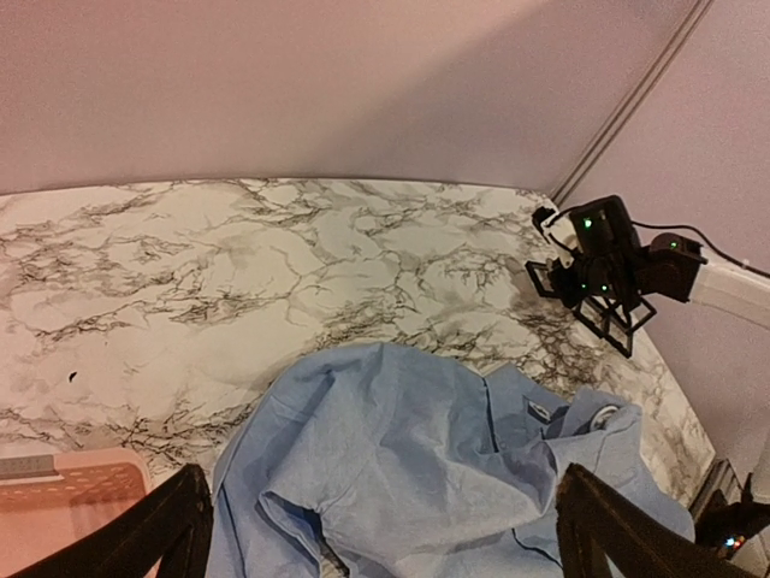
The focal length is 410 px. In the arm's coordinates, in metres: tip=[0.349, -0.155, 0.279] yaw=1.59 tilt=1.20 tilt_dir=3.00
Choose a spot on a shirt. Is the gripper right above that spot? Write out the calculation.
Shirt: at (426, 464)
Going straight down, the gripper lands at: (262, 548)
Error right in the image ≈ 0.126 m
Error up in the image ≈ 0.082 m
Image right, in the arm's axes = (cos(yaw), sin(yaw)) = (cos(1.59), sin(1.59)) = (-0.019, 1.000)
Image up, in the arm's axes = (-sin(yaw), cos(yaw)) = (-1.000, -0.019)
Move = error right × image right + error up × image up = 0.126 × (-0.019, 1.000) + 0.082 × (-1.000, -0.019) = (-0.084, 0.124) m
New position = tip + move = (0.349, -0.155) + (-0.084, 0.124) = (0.265, -0.031) m
Length of the move = √((-0.084)² + 0.124²) = 0.150 m
Lined up (within 0.02 m)? 0.150 ≥ 0.02, so no
